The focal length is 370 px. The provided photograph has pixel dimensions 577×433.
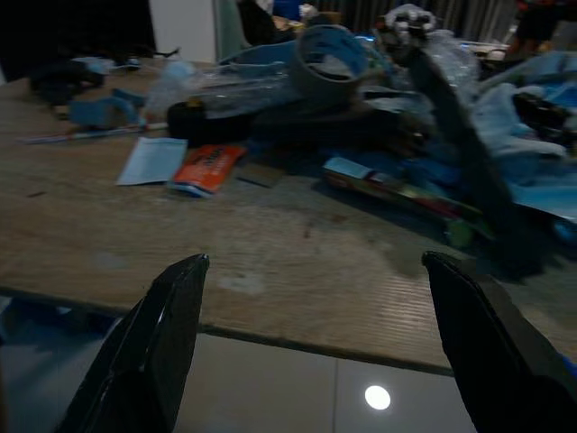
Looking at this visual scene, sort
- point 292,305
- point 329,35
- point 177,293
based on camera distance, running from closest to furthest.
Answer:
1. point 177,293
2. point 292,305
3. point 329,35

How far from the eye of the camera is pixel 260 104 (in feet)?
1.368

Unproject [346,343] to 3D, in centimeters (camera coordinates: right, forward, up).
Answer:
(3.5, 21.9, -7.8)

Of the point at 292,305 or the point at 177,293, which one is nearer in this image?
the point at 177,293

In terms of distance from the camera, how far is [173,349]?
8.0cm

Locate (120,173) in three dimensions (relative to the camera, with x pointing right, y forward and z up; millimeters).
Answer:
(-177, 393, 40)

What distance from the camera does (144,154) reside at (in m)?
0.418

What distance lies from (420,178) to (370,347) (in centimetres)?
18.1

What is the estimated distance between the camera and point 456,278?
8.9 cm

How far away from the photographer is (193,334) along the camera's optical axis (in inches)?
3.79

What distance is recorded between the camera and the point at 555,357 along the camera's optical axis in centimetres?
6.7

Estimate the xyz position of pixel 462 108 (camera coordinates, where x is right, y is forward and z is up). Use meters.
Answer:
(0.139, 0.294, 0.082)

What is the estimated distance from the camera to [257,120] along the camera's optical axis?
376mm

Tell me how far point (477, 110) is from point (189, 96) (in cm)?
31.3

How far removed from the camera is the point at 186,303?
3.54 inches

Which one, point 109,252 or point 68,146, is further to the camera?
point 68,146

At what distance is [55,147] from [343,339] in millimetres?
423

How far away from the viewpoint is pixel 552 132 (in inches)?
12.10

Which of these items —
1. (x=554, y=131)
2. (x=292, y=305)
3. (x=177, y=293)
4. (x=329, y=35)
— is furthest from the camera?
(x=329, y=35)

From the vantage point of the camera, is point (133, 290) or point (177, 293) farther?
point (133, 290)

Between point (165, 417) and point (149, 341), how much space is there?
15 millimetres

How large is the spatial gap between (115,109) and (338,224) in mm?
352
